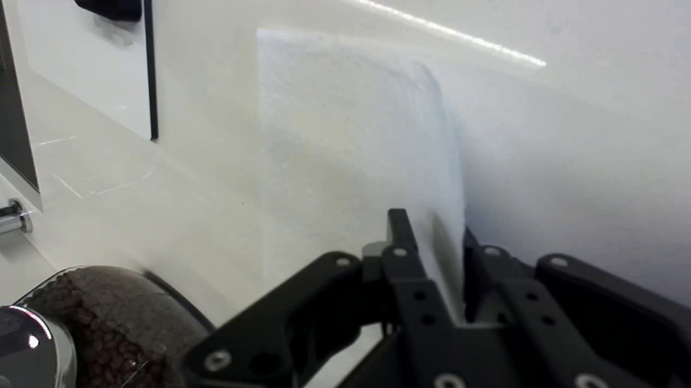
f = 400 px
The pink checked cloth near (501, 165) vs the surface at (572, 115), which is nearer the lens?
I can't find the pink checked cloth in this picture.
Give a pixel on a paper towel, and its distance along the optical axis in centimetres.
(335, 145), 21.8 cm
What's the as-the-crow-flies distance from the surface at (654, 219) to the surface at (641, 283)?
2.7 cm
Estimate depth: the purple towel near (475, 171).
I don't see a purple towel.
